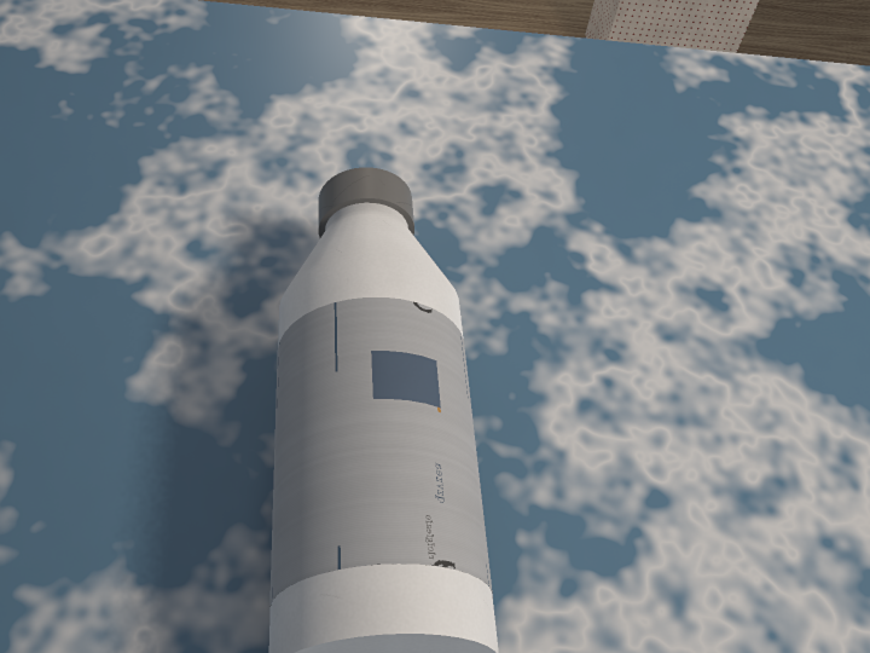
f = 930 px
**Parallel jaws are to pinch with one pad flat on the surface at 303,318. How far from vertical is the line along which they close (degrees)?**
46°

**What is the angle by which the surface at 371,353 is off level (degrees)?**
3°

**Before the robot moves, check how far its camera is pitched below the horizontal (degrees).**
53°

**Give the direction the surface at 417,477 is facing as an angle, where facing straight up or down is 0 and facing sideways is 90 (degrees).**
18°

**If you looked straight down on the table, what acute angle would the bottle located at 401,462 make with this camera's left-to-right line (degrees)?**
86°

